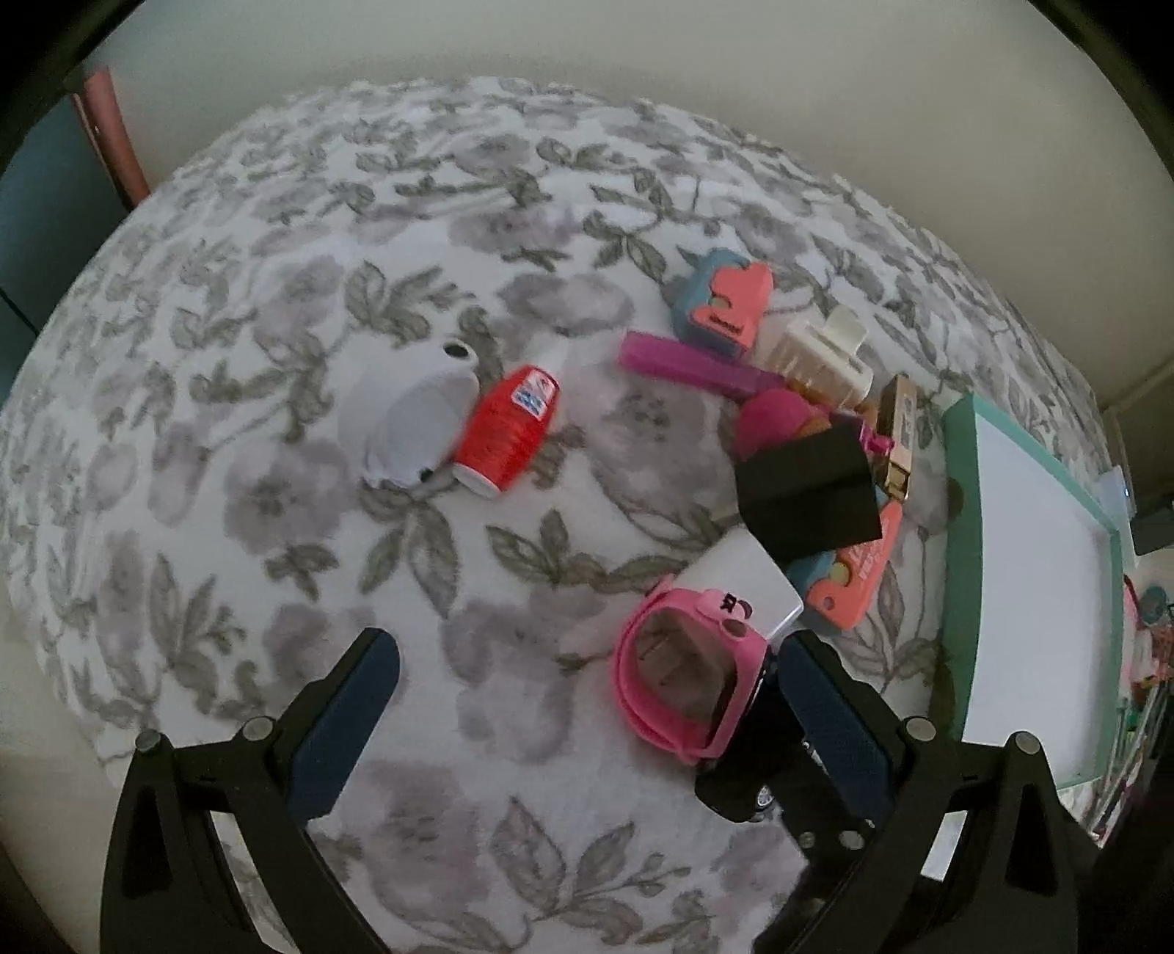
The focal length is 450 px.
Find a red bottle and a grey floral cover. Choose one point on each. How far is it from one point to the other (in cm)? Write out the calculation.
Red bottle: at (507, 428), depth ≈ 16.8 cm
Grey floral cover: at (491, 829), depth ≈ 13.6 cm
Gap across the image ≈ 15.2 cm
Depth gap = 16.8 - 13.6 = 3.2 cm
Distance = sqrt(gap across the image^2 + depth gap^2) = sqrt(15.2^2 + 3.2^2) = 15.5 cm
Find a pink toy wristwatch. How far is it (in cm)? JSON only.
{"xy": [723, 657], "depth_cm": 13.6}
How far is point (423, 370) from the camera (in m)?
0.145
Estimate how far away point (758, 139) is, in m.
0.314
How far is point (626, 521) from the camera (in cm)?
18.1
